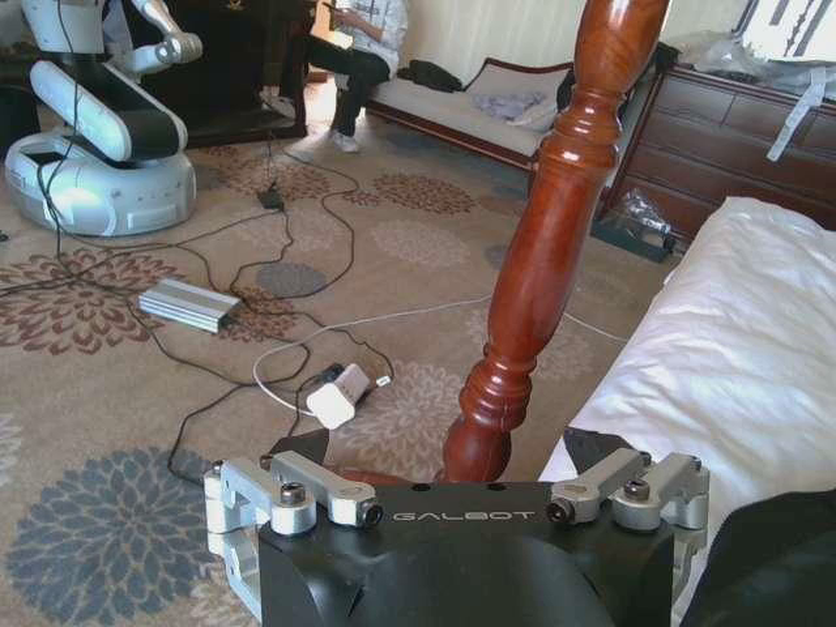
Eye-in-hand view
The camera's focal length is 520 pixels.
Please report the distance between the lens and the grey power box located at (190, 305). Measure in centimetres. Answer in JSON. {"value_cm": 150.3}
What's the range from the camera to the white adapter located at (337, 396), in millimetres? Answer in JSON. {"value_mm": 1243}
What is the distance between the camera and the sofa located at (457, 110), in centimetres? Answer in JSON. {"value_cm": 309.7}
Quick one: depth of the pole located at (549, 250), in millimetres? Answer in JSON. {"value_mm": 627}
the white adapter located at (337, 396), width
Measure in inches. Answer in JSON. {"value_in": 3.5}
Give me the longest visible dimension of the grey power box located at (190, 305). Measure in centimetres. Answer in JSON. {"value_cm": 25.4}
